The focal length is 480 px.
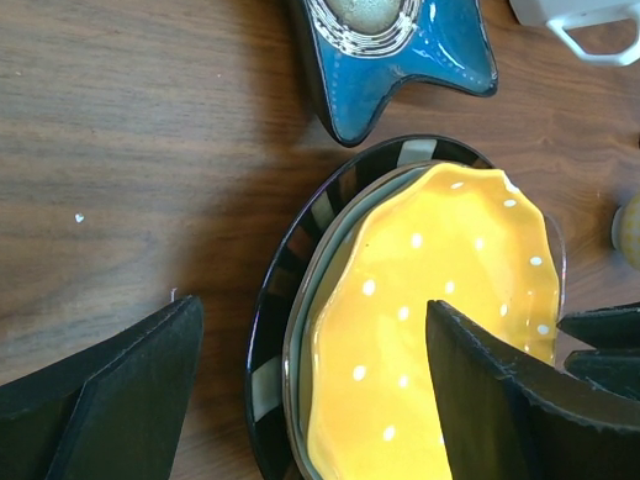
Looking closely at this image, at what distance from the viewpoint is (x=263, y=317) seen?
0.683ft

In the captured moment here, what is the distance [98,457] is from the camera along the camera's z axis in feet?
0.281

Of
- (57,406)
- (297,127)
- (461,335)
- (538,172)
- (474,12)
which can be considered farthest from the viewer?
(538,172)

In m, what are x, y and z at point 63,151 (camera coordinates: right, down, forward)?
(-0.106, -0.037, 0.201)

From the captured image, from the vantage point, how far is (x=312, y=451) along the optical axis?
0.651 ft

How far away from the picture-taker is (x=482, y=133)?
37.2 centimetres

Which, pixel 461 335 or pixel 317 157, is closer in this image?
pixel 461 335

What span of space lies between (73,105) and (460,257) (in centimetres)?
20.1

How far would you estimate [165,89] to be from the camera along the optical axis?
22.3 centimetres

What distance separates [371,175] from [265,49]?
3.48 inches

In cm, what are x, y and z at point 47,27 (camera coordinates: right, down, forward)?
(-10.9, -8.5, 19.3)

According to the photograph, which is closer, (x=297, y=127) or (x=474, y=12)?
(x=297, y=127)

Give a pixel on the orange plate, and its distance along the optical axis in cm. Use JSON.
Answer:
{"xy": [398, 310], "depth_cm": 23.8}

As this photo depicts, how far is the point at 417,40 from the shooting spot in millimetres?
301

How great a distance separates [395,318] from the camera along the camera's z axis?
0.237 metres

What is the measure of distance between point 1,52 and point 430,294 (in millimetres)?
216

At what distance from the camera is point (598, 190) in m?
0.511

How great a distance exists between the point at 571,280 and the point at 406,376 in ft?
1.084
